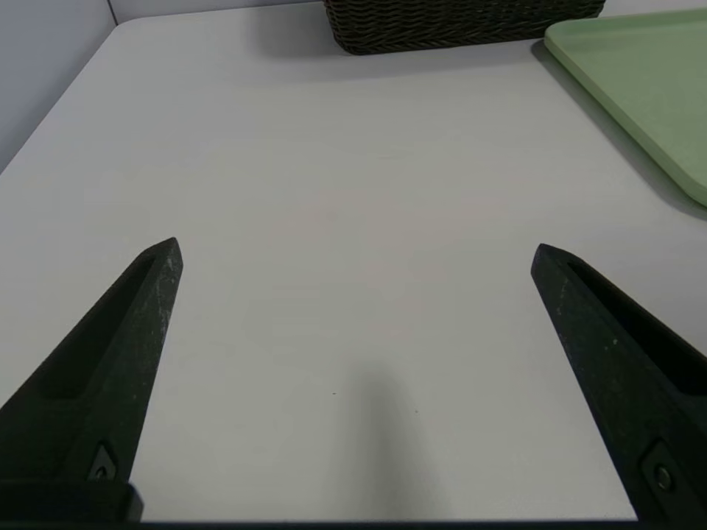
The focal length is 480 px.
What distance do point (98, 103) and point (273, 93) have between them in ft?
0.508

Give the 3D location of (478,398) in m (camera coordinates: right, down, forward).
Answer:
(0.050, 0.054, 0.194)

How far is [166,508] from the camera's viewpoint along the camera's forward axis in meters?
0.165

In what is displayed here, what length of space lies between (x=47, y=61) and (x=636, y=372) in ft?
1.646

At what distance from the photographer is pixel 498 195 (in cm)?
28.6

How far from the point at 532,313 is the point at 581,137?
166mm

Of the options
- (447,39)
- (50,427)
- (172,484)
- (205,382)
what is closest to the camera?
(50,427)

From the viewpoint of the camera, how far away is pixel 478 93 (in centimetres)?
37.9

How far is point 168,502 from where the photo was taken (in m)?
0.166

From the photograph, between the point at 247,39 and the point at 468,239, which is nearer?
the point at 468,239

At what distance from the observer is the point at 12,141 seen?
0.358 meters

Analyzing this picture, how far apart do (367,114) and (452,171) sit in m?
0.094

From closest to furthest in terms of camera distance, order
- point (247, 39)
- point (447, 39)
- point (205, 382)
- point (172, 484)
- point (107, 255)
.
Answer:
1. point (172, 484)
2. point (205, 382)
3. point (107, 255)
4. point (447, 39)
5. point (247, 39)

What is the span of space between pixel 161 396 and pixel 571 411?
0.167 metres

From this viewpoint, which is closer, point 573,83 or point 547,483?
point 547,483

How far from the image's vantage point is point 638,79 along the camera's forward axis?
38.0 centimetres

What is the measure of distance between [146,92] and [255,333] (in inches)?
11.67

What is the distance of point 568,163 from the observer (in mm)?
307

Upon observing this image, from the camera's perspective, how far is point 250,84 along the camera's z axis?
40.9 centimetres

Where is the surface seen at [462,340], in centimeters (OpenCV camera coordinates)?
(4.8, 3.3, 21.4)

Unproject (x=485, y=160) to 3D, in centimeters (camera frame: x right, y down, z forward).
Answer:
(8.5, -6.8, 31.3)

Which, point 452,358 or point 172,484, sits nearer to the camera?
point 172,484

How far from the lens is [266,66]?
43.2cm
